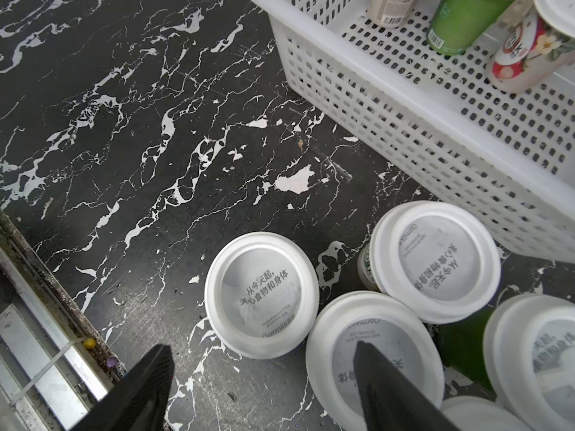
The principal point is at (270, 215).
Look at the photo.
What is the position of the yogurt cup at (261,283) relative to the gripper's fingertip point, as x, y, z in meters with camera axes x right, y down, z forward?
-0.002, -0.013, 0.055
